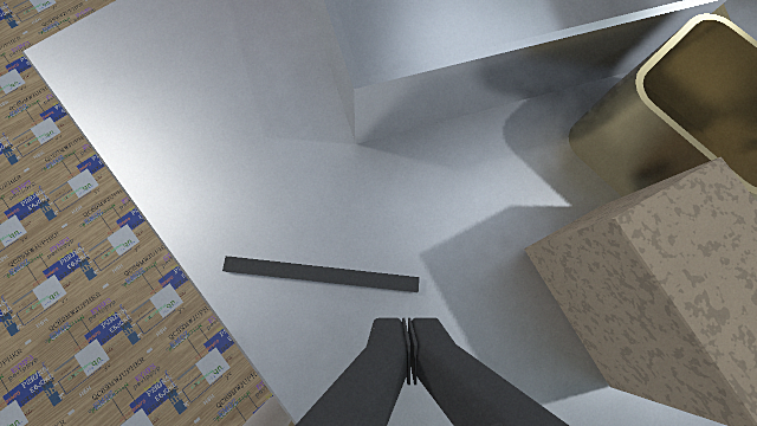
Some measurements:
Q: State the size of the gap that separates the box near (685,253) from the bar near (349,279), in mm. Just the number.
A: 70
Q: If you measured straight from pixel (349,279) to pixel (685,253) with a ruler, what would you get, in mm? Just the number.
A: 157
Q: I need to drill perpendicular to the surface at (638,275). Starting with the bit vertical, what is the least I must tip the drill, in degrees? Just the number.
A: 90
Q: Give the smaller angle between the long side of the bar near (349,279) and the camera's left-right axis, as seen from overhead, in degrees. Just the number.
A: 6
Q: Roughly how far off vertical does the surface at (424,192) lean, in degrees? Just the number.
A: 90
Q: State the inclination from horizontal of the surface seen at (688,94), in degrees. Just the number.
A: 90
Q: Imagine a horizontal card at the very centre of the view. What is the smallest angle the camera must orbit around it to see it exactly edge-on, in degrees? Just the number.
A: 75
